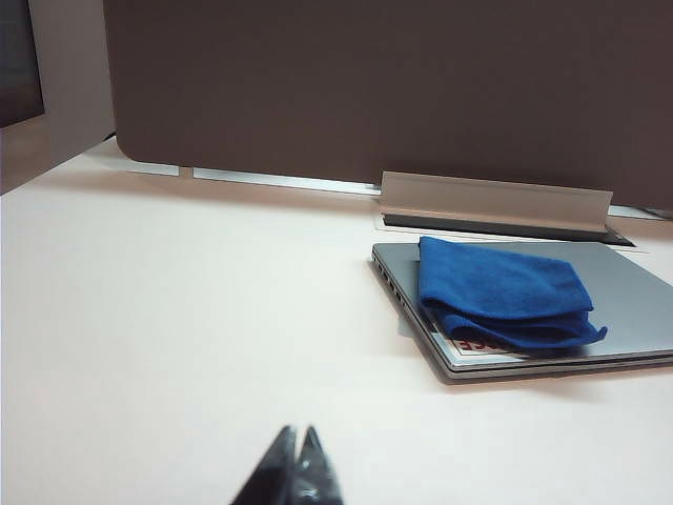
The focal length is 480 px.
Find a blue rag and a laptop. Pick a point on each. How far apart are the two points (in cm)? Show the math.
Blue rag: at (522, 300), depth ≈ 42.8 cm
Laptop: at (632, 300), depth ≈ 50.8 cm
Offset across the image ≈ 14.6 cm
Depth offset = 50.8 - 42.8 = 8.0 cm
Total distance = sqrt(offset across the image^2 + depth offset^2) = sqrt(14.6^2 + 8.0^2) = 16.6 cm
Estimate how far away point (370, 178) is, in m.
0.806
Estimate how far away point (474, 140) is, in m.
0.768
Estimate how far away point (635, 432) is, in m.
0.350
